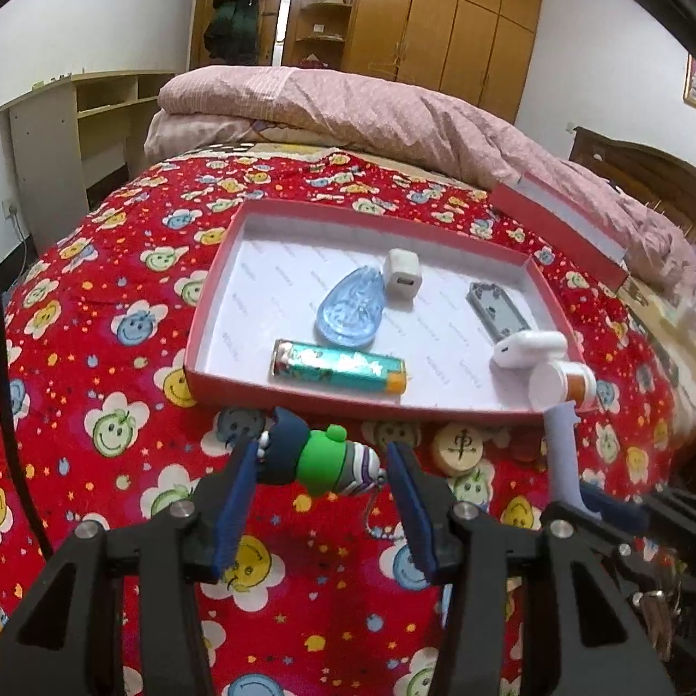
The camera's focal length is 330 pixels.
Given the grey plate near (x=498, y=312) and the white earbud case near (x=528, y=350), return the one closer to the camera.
The white earbud case is in front.
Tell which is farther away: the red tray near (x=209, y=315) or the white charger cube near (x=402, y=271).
My answer is the white charger cube.
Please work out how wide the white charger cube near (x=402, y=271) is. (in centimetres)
The white charger cube near (x=402, y=271): about 2.8 centimetres.
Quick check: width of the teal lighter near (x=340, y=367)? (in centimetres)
2.3 centimetres wide.
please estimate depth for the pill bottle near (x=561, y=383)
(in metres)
I'd estimate 0.180 metres.
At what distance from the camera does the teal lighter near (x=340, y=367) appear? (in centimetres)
Depth: 19.1 centimetres.
